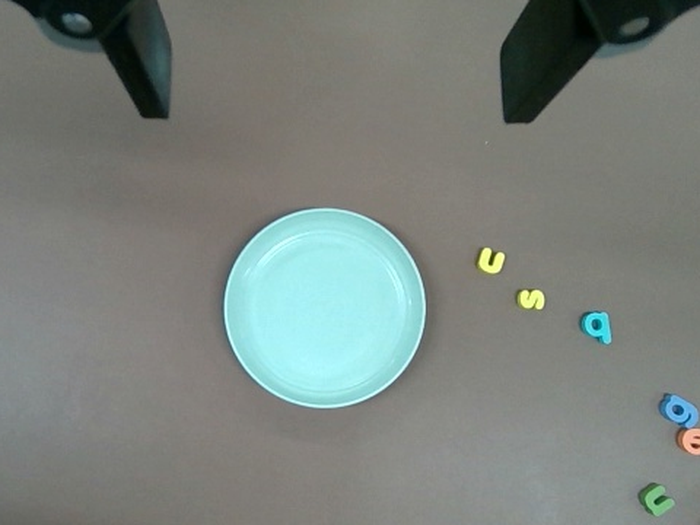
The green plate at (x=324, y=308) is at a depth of 577 millimeters.
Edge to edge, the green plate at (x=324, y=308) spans 199 millimeters.
